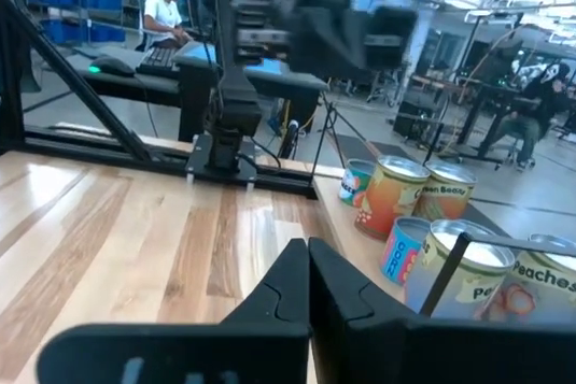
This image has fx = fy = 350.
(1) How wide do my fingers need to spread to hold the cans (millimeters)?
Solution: 60 millimeters
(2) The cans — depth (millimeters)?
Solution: 439 millimeters
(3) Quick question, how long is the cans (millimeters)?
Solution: 111 millimeters
